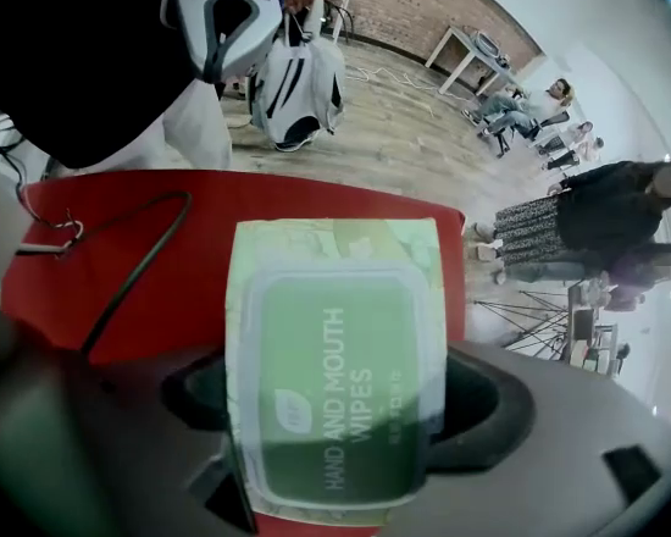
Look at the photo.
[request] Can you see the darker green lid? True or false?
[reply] True
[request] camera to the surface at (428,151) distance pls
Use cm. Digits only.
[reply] 132.9
